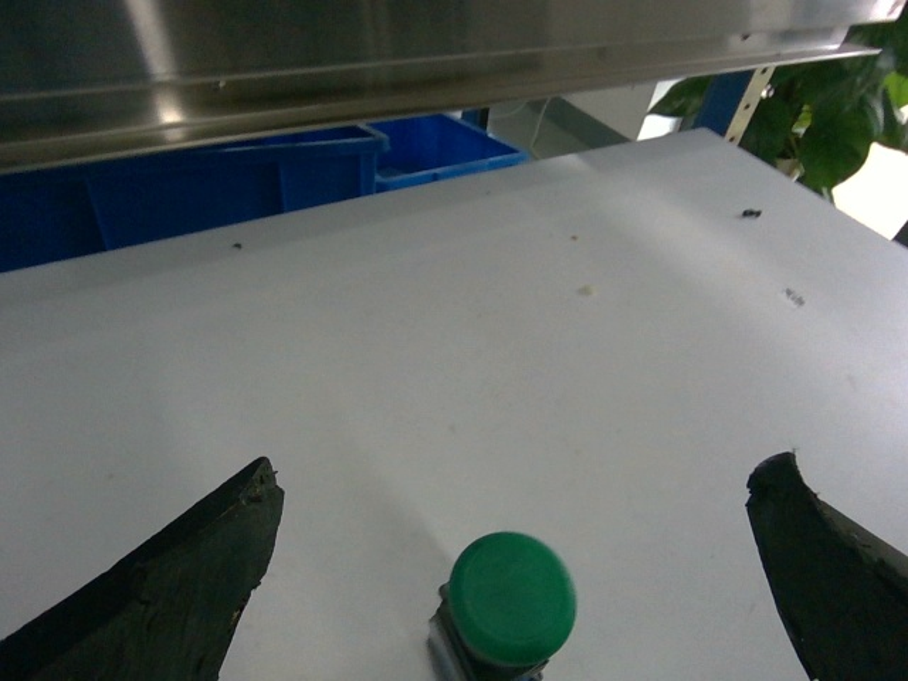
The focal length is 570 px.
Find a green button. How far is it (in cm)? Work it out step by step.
Pixel: (508, 603)
Edge pixels: (463, 554), (558, 649)
Size in the image = sqrt((558 - 463)^2 + (649 - 554)^2) = 134 px
Actual size: about 3.6 cm
Distance = focal length * actual size / size in the image = 570 * 3.6 / 134 = 15.3 cm
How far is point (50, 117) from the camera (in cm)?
26.3
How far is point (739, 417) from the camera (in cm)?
32.8
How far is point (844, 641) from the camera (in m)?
0.078
